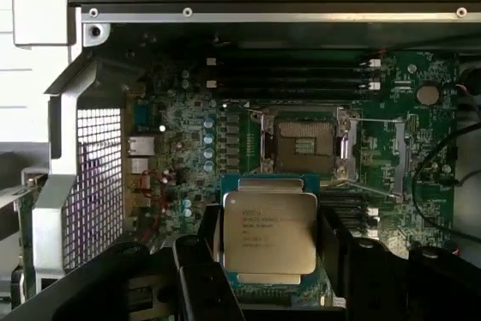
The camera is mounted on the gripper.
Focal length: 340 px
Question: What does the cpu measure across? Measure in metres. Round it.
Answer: For the cpu, the width is 0.04 metres.

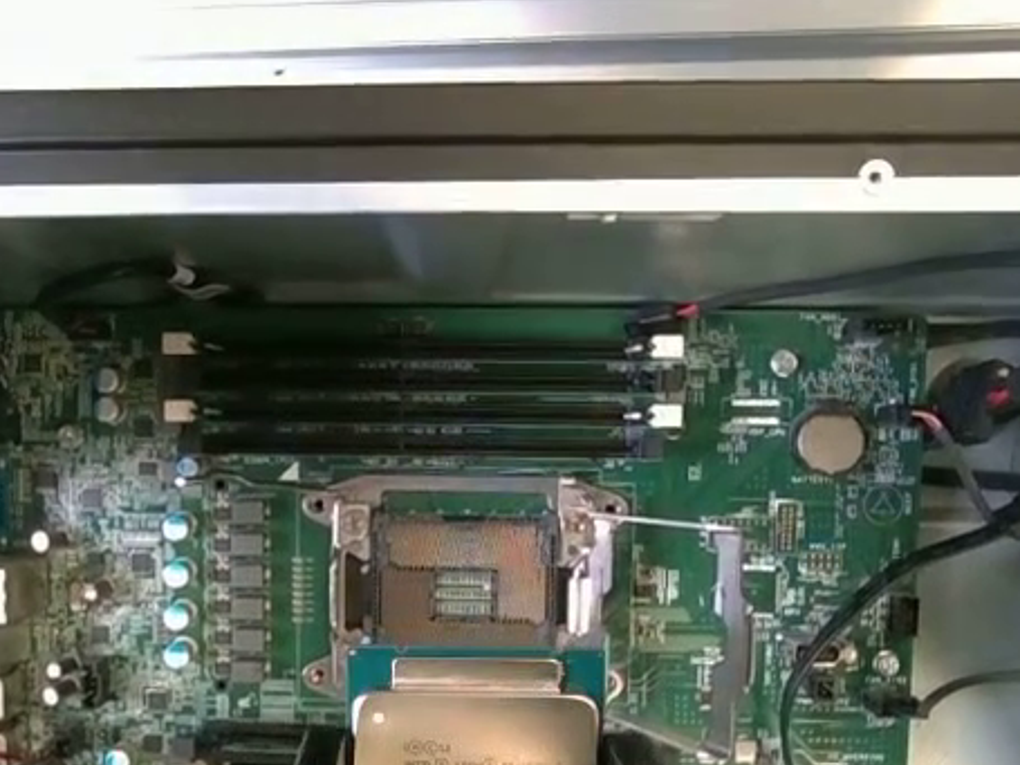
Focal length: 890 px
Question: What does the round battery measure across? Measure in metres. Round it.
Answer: For the round battery, the width is 0.02 metres.

